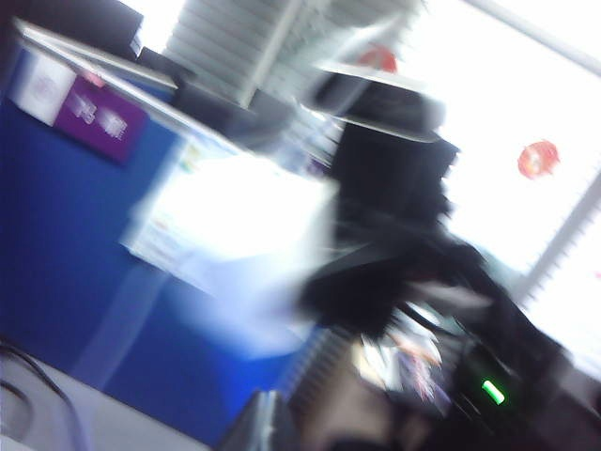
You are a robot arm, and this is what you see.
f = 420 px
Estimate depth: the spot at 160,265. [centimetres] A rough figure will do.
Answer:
64cm.
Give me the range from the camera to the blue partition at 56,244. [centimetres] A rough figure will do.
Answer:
65cm.
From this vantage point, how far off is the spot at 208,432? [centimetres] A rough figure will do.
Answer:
69cm.
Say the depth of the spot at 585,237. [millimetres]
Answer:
1762mm.
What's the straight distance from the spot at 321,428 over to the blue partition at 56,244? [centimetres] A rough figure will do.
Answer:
129cm.
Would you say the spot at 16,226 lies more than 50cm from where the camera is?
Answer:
Yep.
